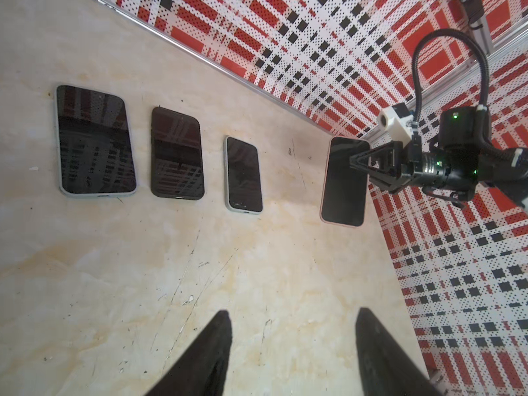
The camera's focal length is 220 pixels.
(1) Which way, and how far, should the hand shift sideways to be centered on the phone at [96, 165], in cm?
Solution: 24.3 to the left
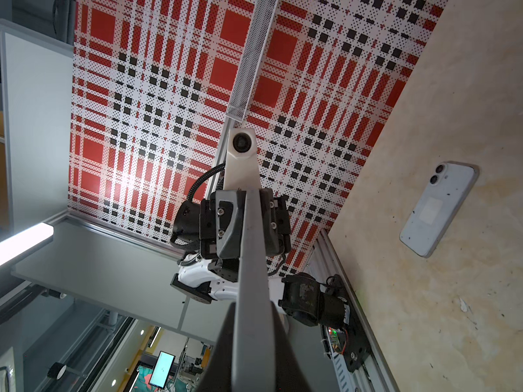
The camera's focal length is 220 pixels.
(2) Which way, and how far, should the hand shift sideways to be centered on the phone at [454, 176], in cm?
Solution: 32.7 to the right
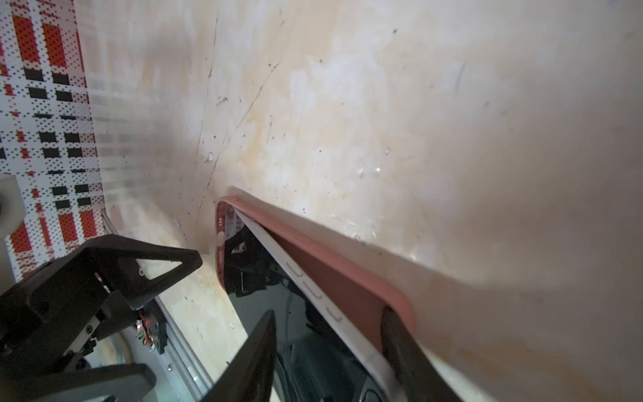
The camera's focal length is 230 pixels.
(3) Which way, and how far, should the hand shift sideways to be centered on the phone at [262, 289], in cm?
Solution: 3.8 to the left
